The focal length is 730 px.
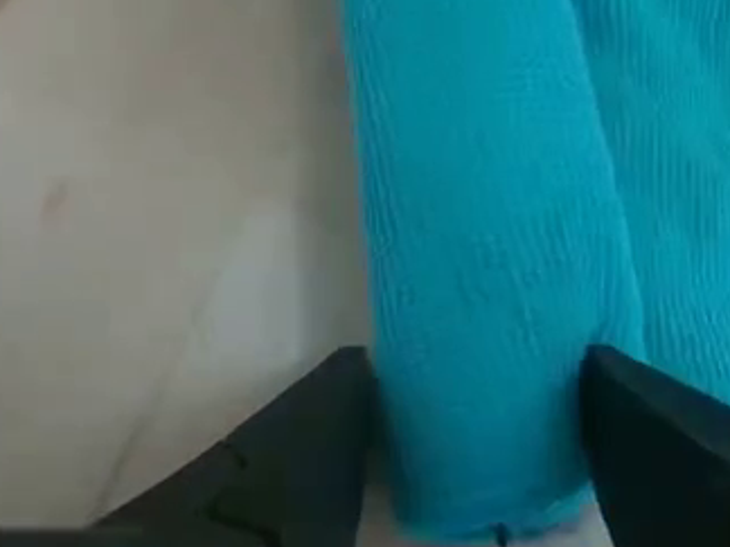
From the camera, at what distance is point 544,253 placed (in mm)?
105

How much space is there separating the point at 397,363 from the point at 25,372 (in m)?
0.05

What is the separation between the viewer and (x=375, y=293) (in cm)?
10.6

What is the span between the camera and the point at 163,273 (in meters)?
0.11

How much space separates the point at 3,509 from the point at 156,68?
6.7cm

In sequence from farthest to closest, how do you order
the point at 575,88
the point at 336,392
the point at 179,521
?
1. the point at 575,88
2. the point at 336,392
3. the point at 179,521

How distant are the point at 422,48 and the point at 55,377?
0.07m

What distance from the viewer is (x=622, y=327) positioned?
10.7 centimetres

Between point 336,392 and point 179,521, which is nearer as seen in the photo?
point 179,521

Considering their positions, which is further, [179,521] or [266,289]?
[266,289]

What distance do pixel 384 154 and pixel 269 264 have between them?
1.03 inches

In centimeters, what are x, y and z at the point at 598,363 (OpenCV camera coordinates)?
(3.2, 1.2, 9.8)

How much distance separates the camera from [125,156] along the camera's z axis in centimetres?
11.2

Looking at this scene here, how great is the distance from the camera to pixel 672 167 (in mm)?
127

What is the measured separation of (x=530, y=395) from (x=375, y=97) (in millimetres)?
48

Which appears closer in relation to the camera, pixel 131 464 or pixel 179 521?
pixel 179 521

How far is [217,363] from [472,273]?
40 mm

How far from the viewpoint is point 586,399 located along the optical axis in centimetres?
10.4

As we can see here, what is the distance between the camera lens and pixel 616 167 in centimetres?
12.4

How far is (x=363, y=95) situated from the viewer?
0.11 metres

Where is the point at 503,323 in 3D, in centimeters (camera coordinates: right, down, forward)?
(2.0, 0.7, 10.3)

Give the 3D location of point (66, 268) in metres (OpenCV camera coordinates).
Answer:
(-0.042, -0.001, 0.106)

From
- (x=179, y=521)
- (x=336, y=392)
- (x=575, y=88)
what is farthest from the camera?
(x=575, y=88)
